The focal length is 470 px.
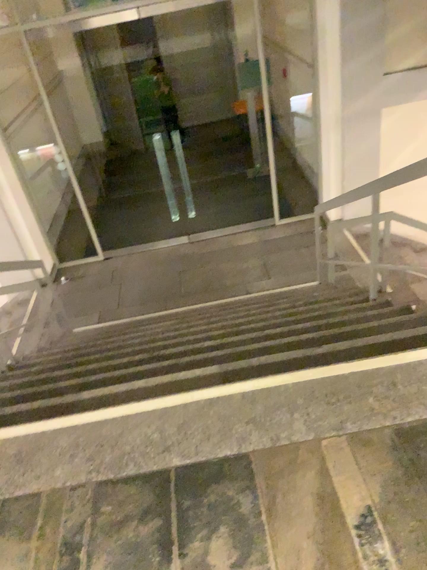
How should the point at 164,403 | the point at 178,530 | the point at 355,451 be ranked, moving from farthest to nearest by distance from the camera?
1. the point at 164,403
2. the point at 355,451
3. the point at 178,530

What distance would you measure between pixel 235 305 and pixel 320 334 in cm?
177

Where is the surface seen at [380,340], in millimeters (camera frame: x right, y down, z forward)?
(772, 284, 2176)

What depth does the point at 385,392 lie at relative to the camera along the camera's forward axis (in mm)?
1733

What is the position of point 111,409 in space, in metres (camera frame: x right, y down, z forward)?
(-0.40, 0.52, 1.89)

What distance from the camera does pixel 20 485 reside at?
1.66 metres

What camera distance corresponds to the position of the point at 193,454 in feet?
5.42

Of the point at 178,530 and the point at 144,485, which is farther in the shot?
the point at 144,485

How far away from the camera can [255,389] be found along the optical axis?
185 centimetres

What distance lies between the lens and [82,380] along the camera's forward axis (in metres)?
2.55

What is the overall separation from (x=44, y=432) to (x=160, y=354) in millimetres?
1092

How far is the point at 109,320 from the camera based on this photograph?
4684 mm

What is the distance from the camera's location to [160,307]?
4883mm

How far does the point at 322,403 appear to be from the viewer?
5.72ft

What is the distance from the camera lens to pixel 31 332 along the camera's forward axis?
486 centimetres

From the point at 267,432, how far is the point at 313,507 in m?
0.31

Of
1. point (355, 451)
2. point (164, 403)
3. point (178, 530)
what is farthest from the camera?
point (164, 403)

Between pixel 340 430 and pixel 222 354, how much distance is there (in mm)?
991

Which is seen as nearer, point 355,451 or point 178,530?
point 178,530

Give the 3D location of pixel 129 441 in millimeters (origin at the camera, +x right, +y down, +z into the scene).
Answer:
(-309, 599, 1750)

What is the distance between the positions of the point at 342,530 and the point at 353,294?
2409 mm

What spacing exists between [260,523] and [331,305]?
2.09m
